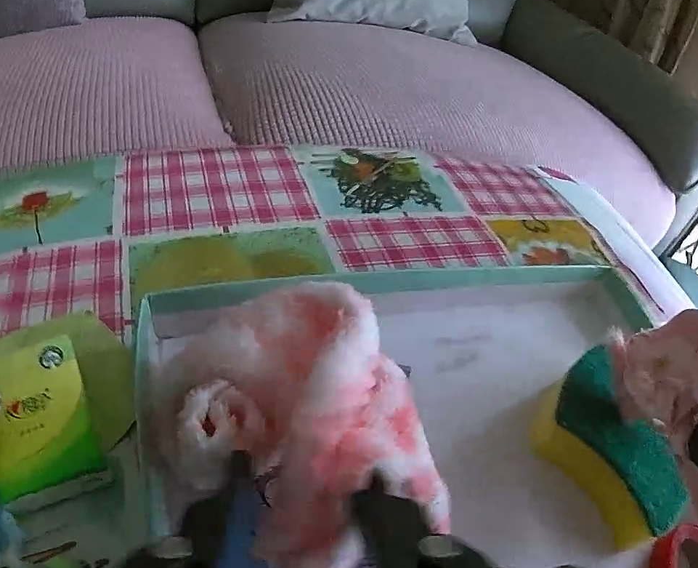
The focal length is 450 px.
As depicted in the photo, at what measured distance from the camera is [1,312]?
0.588 feet

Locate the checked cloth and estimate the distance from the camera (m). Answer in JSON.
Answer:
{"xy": [221, 192], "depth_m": 0.276}

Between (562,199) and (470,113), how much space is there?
0.17 meters

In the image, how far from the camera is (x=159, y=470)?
13.3 centimetres

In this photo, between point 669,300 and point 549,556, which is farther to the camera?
point 669,300

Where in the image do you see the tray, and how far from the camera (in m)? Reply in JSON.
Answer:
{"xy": [519, 279], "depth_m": 0.247}

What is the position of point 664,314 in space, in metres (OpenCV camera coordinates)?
(0.263, 0.014, 0.303)

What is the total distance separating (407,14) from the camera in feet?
2.26

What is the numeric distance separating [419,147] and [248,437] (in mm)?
367

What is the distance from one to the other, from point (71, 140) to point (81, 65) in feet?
0.60

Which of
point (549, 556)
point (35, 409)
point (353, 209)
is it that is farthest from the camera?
point (353, 209)

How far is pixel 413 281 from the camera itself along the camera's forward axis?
22.3 cm

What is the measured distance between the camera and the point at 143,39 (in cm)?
51.8

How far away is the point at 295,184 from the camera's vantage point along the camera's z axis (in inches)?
11.76

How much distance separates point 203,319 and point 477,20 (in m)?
1.02

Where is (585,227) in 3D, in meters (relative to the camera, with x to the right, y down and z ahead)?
(0.213, -0.057, 0.361)

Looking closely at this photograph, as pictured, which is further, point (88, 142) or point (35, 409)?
point (88, 142)

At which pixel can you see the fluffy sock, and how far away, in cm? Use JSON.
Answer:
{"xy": [323, 374], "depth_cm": 11.9}

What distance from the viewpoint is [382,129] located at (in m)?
0.42

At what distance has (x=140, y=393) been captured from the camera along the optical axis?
0.14m
